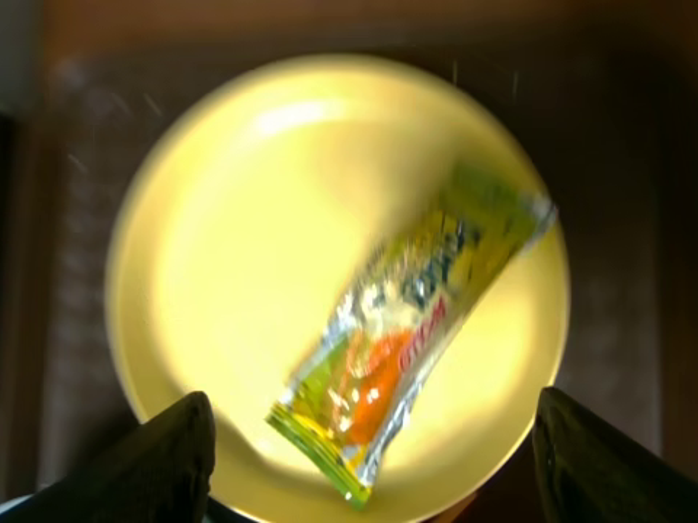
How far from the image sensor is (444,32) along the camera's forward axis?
0.203 m

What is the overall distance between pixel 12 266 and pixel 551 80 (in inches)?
10.41

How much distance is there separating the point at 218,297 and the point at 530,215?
0.440 ft

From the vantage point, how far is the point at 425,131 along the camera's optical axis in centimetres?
19.0

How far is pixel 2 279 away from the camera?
0.234 m

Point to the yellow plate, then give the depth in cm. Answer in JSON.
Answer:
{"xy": [226, 247], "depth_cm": 21.1}

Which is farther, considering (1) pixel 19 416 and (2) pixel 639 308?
(1) pixel 19 416

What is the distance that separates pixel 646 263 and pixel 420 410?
4.19 inches

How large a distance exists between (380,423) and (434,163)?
10.6 cm

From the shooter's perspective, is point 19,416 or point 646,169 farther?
point 19,416

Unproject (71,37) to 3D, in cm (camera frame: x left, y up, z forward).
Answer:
(14.4, 11.7, 24.9)

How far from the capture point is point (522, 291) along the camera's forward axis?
177 mm

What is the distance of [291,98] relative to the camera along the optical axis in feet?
0.649

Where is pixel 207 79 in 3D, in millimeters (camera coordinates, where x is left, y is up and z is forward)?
(67, 87, 225)

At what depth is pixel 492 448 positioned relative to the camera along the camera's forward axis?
0.172 metres

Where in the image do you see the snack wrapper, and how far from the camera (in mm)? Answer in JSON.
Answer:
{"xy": [413, 334], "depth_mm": 182}

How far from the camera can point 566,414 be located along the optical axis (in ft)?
0.255

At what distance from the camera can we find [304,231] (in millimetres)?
207
